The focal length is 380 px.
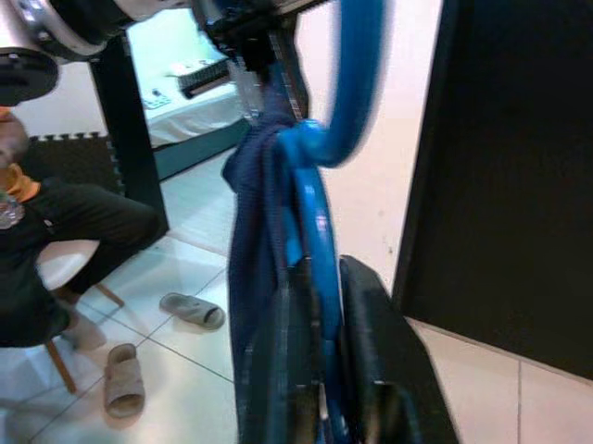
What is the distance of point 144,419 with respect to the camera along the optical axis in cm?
98.3

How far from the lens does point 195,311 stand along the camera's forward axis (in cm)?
126.4

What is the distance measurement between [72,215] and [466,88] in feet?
3.359

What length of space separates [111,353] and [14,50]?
3.477ft

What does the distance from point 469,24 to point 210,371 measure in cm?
111.4

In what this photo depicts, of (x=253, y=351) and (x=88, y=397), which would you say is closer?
(x=253, y=351)

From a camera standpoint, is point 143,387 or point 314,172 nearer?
point 314,172

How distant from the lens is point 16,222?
0.894 m

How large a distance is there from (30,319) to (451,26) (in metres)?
1.111

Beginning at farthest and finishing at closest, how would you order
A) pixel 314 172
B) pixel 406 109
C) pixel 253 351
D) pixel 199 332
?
1. pixel 199 332
2. pixel 406 109
3. pixel 314 172
4. pixel 253 351

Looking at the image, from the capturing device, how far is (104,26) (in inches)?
10.57

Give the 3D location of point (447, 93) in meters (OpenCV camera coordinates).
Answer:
(0.344, -0.277, 0.854)

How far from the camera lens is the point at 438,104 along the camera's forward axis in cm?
84.6

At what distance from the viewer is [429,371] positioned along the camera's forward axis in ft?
0.226

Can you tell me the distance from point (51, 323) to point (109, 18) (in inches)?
32.37

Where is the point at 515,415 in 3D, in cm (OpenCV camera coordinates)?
(57.9, 53.2, 99.0)

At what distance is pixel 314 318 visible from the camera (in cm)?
7.5

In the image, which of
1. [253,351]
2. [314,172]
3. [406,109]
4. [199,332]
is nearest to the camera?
[253,351]

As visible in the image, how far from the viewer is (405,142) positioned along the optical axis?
903mm

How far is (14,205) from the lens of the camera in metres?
0.882

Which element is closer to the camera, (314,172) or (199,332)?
(314,172)

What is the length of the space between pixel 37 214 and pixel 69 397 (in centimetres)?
51.2

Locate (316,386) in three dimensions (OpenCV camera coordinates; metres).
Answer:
(0.003, 0.029, 0.064)
